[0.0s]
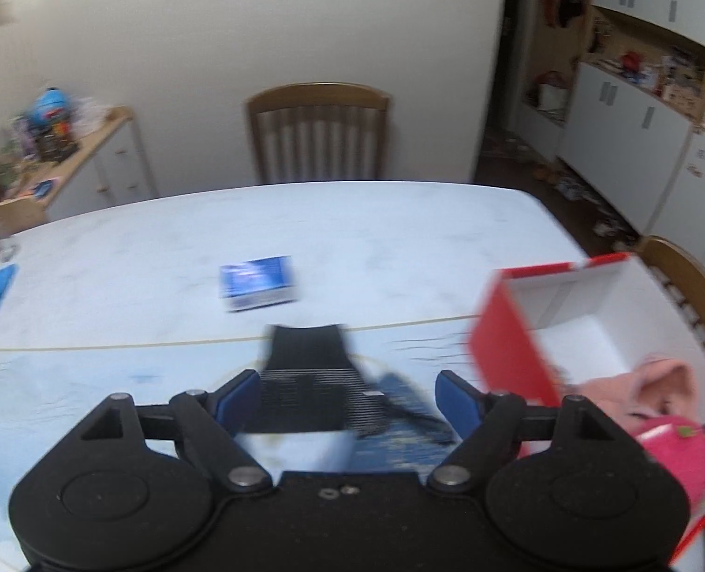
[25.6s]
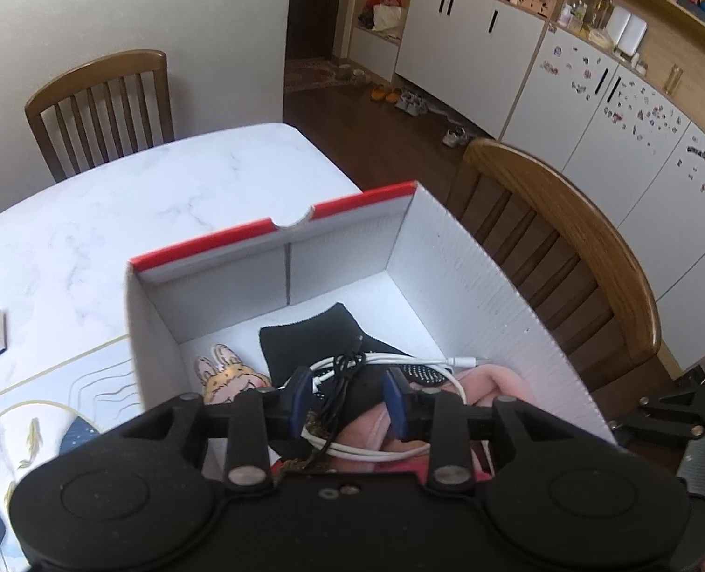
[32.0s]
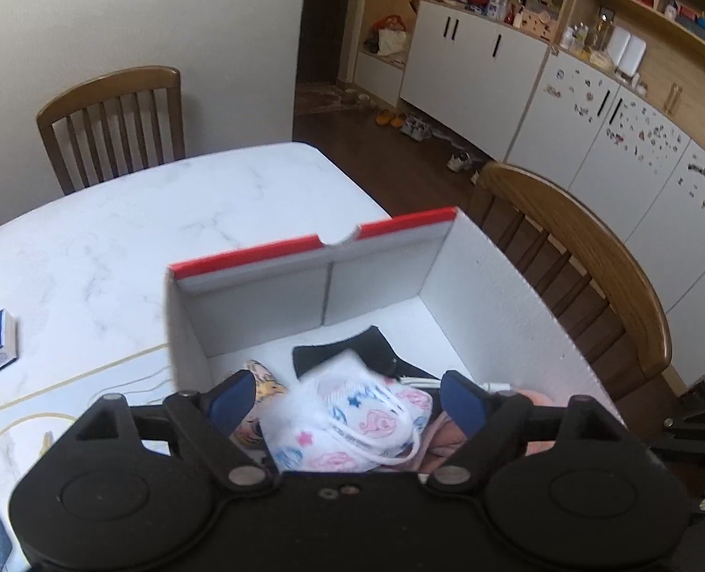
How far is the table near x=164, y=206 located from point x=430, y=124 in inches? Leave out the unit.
92.0
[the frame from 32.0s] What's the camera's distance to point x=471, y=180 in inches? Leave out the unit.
78.4
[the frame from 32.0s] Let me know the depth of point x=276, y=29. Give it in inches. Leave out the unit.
34.7
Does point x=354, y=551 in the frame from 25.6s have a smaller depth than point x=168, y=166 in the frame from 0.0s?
yes
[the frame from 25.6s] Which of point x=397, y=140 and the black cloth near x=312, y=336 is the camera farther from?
point x=397, y=140
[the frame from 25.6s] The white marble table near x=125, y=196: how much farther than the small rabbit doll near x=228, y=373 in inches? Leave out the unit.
5.2
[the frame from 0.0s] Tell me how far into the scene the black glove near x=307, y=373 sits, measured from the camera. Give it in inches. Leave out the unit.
12.7
